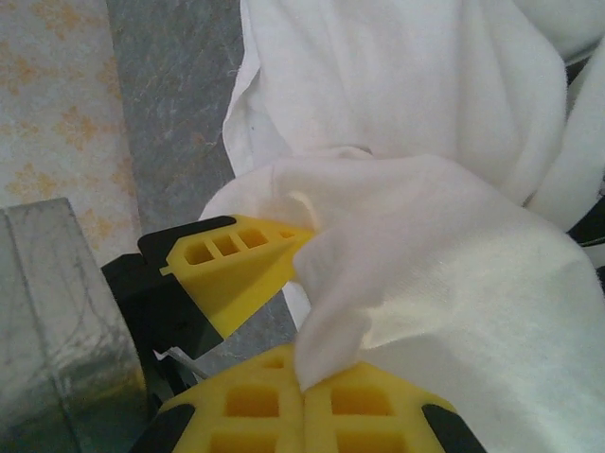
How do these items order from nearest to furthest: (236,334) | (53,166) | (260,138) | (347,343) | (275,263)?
(347,343) → (275,263) → (260,138) → (236,334) → (53,166)

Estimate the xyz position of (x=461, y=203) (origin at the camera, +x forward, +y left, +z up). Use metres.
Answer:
(0.100, -0.044, 0.006)

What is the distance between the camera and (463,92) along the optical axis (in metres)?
0.109

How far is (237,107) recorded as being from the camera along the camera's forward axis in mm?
282

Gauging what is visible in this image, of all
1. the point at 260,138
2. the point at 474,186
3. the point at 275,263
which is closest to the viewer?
the point at 474,186

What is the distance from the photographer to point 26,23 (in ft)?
1.496

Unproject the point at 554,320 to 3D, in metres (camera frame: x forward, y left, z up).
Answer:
(0.092, -0.063, -0.024)

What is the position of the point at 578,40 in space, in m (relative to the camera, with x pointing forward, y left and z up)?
(0.111, -0.085, 0.057)

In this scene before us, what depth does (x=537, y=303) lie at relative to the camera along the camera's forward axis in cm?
9.1

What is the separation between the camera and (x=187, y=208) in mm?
393

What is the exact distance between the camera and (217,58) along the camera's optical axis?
0.308 m

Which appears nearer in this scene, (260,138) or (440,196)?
(440,196)

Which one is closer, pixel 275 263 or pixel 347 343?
pixel 347 343

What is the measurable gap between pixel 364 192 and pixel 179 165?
1.002 ft

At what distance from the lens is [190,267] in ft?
0.414

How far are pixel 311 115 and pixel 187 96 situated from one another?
0.723 feet

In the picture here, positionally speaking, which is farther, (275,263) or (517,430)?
(275,263)

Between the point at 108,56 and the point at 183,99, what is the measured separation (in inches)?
10.13

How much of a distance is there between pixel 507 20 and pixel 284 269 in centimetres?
11.2

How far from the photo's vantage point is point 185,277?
0.122 m

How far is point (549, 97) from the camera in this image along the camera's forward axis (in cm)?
10.5

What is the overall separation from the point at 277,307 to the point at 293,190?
0.615 ft

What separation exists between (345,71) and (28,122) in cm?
51.0
